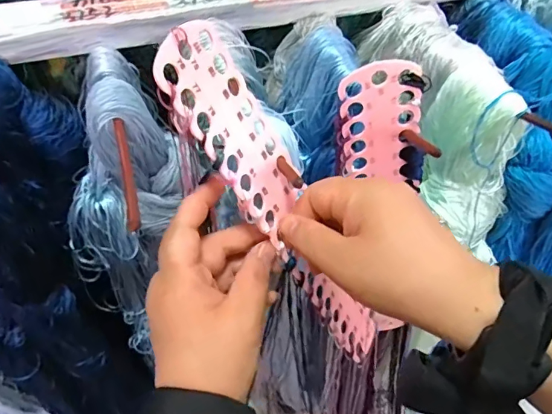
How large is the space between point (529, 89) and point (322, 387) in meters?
0.455

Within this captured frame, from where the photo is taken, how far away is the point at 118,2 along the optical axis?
1.337 ft

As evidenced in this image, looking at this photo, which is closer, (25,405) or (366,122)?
(366,122)

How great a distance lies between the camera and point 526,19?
1.520 feet

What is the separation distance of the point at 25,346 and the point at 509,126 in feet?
1.383

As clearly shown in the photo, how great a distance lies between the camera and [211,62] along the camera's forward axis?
268 millimetres

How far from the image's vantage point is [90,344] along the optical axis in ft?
1.596

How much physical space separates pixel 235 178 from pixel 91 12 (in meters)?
0.232

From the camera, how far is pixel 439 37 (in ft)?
1.426

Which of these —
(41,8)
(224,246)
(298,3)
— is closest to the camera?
(224,246)

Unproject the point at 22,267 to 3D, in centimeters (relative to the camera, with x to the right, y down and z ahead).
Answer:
(-17.9, 4.2, 32.4)

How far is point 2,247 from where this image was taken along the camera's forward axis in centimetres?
30.4

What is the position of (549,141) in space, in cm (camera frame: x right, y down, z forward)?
(25.2, -6.0, 42.5)

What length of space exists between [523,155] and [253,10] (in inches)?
11.32

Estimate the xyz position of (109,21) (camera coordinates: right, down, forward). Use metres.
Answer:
(-0.141, -0.157, 0.390)

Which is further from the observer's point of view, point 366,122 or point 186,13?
point 186,13

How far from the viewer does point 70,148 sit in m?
0.430

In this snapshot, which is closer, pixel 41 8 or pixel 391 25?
pixel 41 8

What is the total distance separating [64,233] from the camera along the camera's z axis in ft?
1.378

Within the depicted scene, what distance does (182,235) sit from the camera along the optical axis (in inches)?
10.82

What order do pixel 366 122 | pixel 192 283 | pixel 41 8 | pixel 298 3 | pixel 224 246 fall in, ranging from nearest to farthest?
pixel 192 283 → pixel 224 246 → pixel 366 122 → pixel 41 8 → pixel 298 3

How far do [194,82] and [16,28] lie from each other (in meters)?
0.218

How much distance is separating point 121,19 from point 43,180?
6.05 inches
